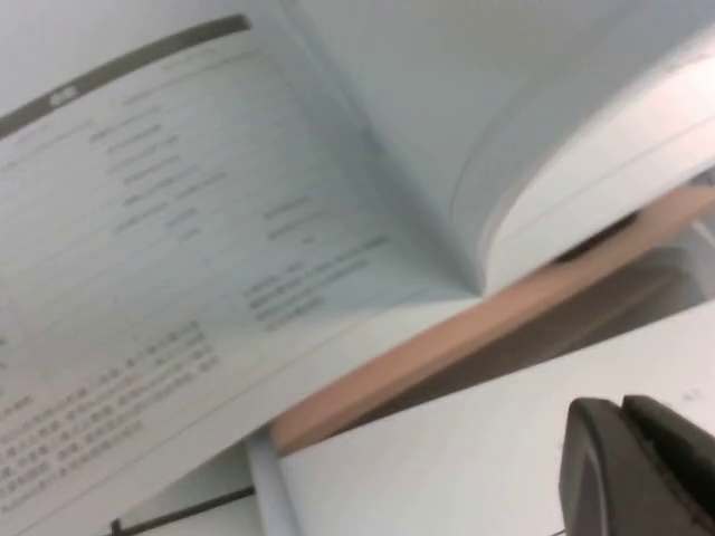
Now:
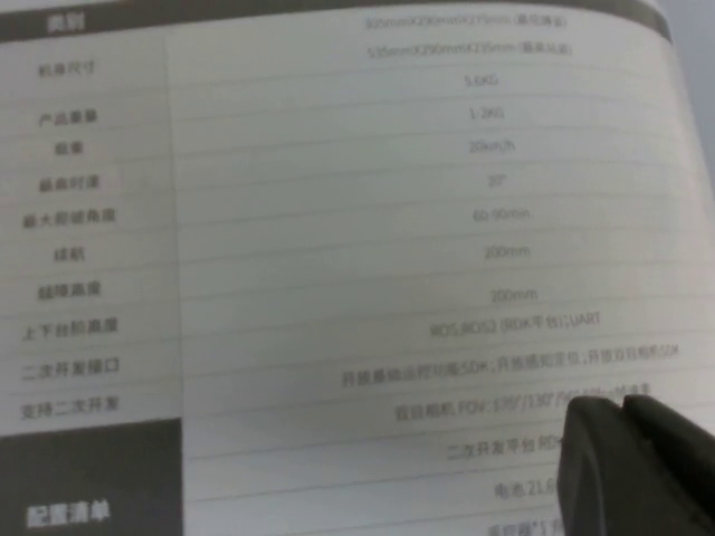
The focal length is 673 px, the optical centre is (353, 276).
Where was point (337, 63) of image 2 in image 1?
out of view
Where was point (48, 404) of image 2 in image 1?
out of view
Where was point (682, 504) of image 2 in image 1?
on the gripper
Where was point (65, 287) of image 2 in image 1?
out of view
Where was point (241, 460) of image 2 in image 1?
out of view
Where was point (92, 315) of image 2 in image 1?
out of view
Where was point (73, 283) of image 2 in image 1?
out of view
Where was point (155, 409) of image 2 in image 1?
out of view
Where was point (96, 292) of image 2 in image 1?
out of view
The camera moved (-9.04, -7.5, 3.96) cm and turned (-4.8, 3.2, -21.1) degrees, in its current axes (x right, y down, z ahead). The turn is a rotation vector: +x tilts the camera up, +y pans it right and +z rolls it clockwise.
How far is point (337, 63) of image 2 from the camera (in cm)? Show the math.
Match in image 1: out of view, so can't triangulate
Depth ≈ 16.4 cm
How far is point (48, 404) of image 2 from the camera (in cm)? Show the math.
Match in image 1: out of view, so can't triangulate
Depth ≈ 14.4 cm
